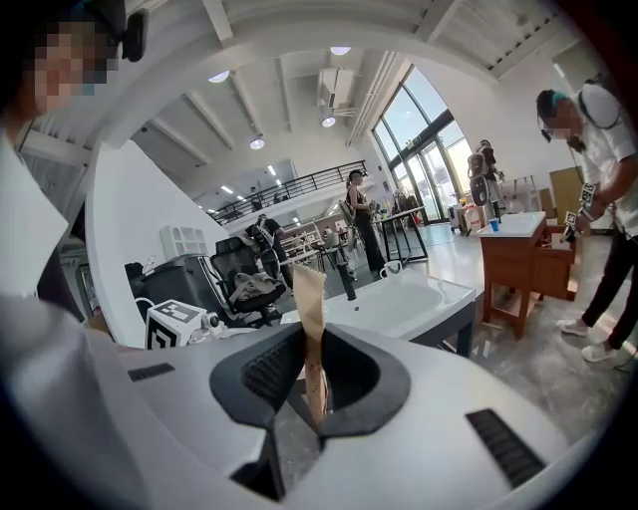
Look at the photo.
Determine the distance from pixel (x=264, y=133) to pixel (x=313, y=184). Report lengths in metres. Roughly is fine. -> 3.42 m
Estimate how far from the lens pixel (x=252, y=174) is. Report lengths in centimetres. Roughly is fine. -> 646 cm
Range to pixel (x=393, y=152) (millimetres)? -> 4767 mm
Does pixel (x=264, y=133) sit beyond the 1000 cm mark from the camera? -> nope
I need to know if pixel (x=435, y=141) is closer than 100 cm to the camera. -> nope
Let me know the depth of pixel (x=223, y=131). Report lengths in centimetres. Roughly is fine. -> 462 cm
